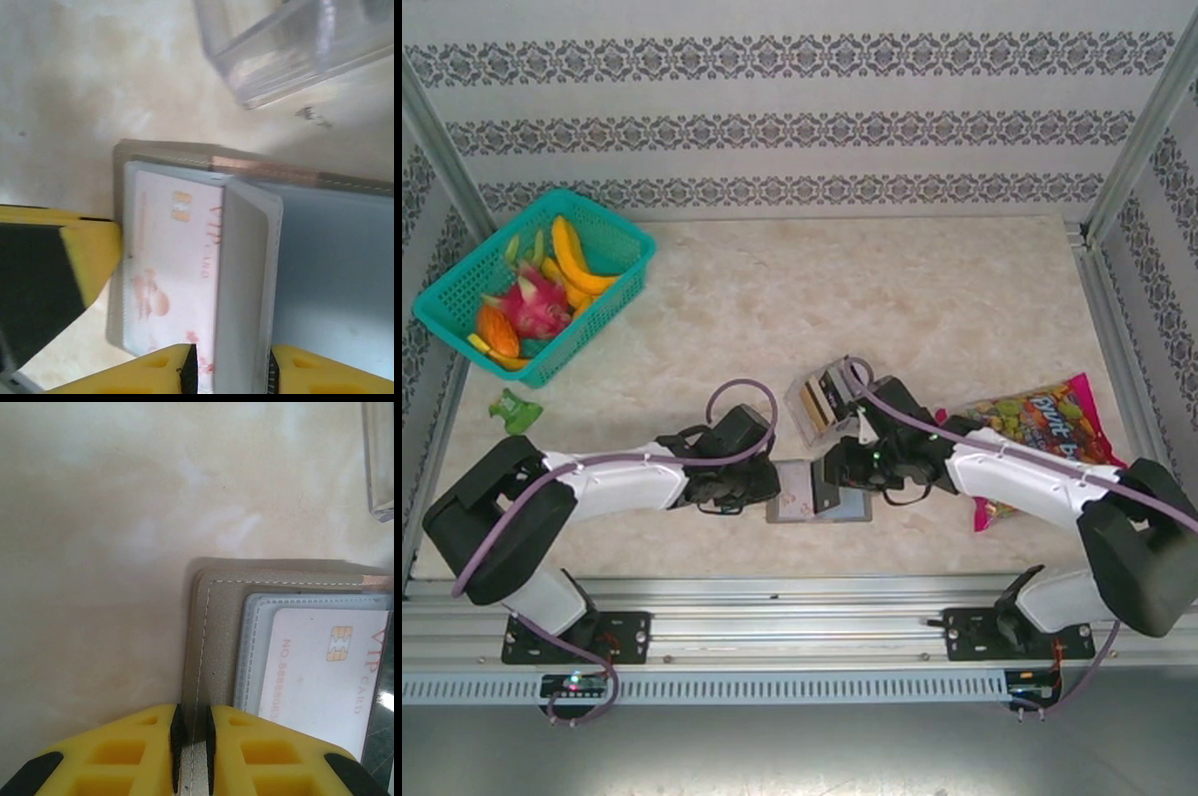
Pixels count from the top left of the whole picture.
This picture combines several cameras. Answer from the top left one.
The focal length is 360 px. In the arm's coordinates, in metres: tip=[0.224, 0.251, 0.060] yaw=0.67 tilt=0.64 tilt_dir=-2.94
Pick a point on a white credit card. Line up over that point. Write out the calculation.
White credit card: pixel (169, 267)
Going straight down, the gripper lands at: (249, 346)
Offset right in the image ≈ -0.057 m
Offset up in the image ≈ 0.006 m
Image right, in the arm's axes = (cos(yaw), sin(yaw)) = (cos(0.67), sin(0.67)) = (0.784, 0.621)
Image up, in the arm's axes = (-sin(yaw), cos(yaw)) = (-0.621, 0.784)
Move = offset right * image right + offset up * image up = -0.057 * (0.784, 0.621) + 0.006 * (-0.621, 0.784) = (-0.048, -0.031) m
New position = tip + move = (0.224, 0.251) + (-0.048, -0.031) = (0.176, 0.220) m
Distance to move = sqrt((-0.048)^2 + (-0.031)^2) = 0.057 m
Already lined up (within 0.02 m)? 0.057 >= 0.02, so no
